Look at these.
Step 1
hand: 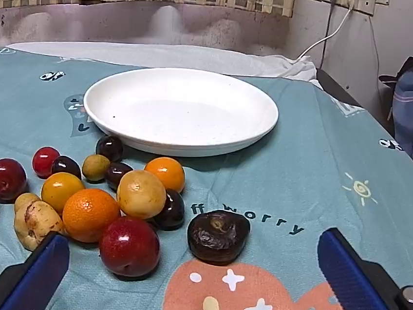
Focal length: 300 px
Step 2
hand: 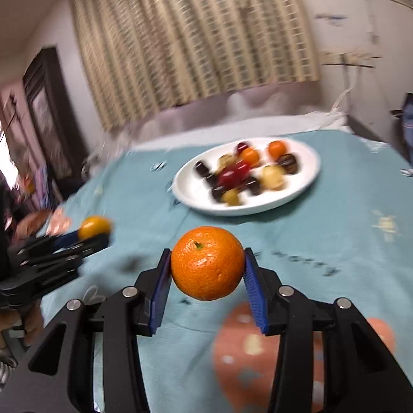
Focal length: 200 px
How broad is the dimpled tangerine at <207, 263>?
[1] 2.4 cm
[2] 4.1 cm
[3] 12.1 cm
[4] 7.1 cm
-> 2
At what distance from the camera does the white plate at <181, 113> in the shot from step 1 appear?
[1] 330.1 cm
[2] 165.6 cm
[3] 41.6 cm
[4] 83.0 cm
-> 3
